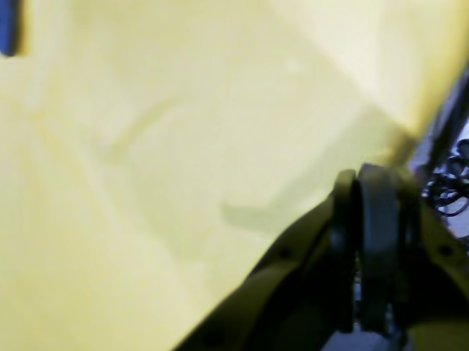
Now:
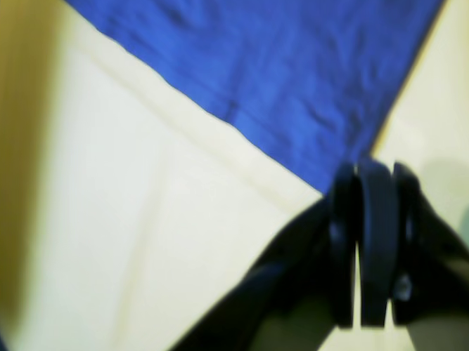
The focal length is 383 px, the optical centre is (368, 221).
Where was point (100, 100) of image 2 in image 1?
out of view
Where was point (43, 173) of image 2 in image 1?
out of view
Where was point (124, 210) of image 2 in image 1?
out of view
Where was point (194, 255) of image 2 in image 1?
out of view
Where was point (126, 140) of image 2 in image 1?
out of view
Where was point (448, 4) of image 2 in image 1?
out of view
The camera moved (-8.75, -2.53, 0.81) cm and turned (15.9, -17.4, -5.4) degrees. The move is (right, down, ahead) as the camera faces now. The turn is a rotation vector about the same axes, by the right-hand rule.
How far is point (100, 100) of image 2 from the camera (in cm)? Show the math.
Match in image 1: out of view, so can't triangulate
Depth by eye: about 38.6 cm
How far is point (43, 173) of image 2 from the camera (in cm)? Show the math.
Match in image 1: out of view, so can't triangulate
Depth by eye: about 45.4 cm
